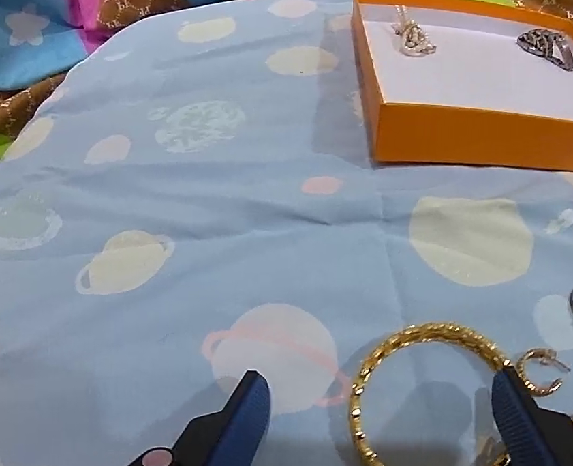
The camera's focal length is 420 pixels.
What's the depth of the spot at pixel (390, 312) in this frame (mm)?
It's about 143 mm away.
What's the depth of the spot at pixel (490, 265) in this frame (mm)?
It's about 152 mm away.
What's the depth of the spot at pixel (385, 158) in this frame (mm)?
It's about 191 mm away.
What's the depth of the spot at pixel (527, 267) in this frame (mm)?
It's about 149 mm away.
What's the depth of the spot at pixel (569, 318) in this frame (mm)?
It's about 131 mm away.
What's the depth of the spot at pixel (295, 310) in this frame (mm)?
It's about 148 mm away.
